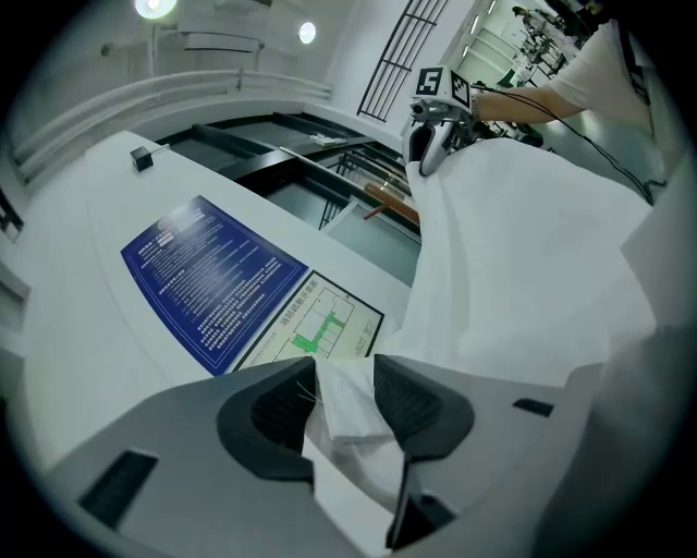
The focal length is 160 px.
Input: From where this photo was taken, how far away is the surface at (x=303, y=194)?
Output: Around 131 cm.
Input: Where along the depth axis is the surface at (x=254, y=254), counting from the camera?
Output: Around 37 cm.
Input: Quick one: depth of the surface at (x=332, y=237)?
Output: Around 105 cm.
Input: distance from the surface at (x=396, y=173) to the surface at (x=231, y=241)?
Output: Around 221 cm.
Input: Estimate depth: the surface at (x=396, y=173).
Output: Around 193 cm.
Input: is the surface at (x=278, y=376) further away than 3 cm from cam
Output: Yes.
